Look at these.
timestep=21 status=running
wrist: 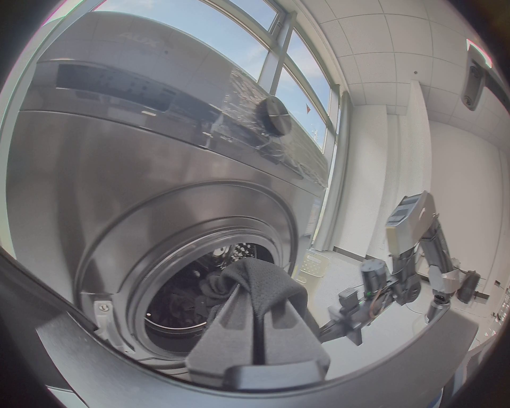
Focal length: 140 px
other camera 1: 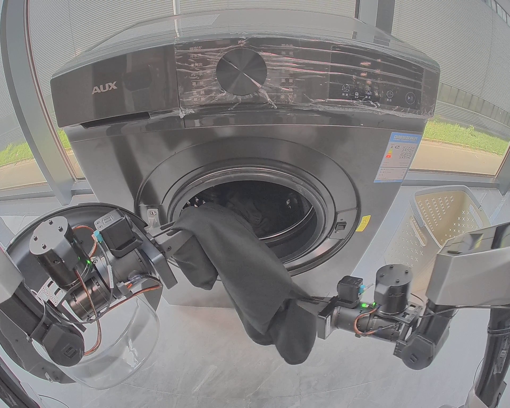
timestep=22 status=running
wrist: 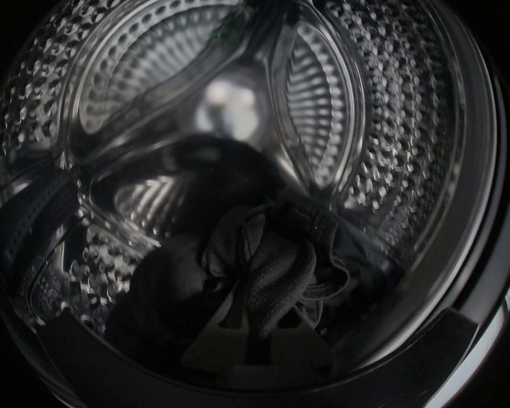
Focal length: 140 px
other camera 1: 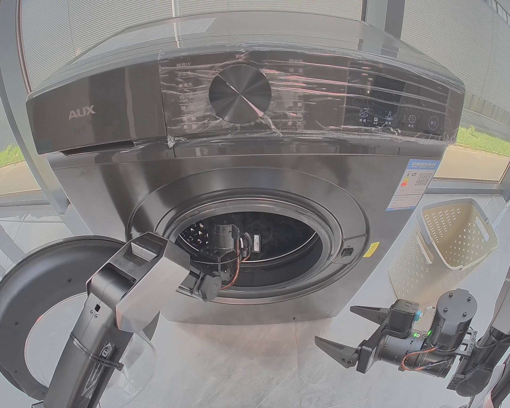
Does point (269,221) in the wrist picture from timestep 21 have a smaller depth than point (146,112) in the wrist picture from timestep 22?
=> no
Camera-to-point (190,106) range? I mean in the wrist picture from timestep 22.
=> 119 millimeters
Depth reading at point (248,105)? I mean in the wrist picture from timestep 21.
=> 147 millimeters
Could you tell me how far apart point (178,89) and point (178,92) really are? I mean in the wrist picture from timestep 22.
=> 4 millimeters
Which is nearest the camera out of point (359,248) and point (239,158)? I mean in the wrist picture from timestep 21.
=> point (239,158)
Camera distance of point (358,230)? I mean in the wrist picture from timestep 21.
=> 1933 millimeters
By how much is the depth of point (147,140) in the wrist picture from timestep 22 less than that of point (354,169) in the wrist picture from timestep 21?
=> 1888 millimeters
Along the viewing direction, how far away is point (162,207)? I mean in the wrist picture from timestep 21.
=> 118 millimeters
